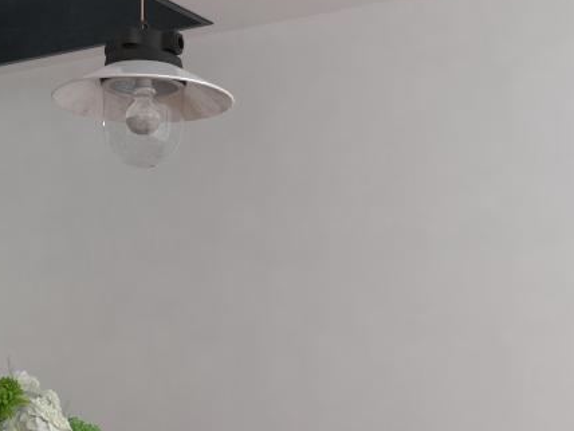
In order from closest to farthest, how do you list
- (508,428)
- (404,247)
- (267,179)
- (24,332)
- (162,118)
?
(162,118), (508,428), (404,247), (267,179), (24,332)

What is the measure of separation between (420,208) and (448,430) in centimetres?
73

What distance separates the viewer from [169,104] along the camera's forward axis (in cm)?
240

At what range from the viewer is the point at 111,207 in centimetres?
461

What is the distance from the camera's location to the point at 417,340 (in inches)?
153

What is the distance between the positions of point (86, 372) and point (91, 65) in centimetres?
122

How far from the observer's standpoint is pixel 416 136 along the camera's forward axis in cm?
400

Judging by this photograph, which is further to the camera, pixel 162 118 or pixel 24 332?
pixel 24 332

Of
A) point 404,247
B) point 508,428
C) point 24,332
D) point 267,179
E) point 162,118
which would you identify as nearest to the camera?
point 162,118

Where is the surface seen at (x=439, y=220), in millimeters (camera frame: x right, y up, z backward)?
(498, -19, -3909)

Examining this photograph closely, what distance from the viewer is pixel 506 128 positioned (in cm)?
384

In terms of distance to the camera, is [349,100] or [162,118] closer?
[162,118]

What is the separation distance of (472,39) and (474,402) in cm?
118

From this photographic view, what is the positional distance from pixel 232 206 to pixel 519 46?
45.8 inches

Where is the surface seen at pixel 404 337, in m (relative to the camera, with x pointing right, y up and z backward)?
(0.39, -0.40, -3.91)

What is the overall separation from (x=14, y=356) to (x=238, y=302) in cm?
109

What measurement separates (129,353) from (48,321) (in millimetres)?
427

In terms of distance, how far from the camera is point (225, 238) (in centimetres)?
433

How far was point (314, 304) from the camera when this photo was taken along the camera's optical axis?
161 inches

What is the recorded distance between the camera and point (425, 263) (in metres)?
3.91

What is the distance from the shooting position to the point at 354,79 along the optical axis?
4.15 m

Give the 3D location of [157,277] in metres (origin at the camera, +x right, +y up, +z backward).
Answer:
(-0.49, -0.23, -4.46)

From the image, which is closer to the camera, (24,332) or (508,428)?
(508,428)
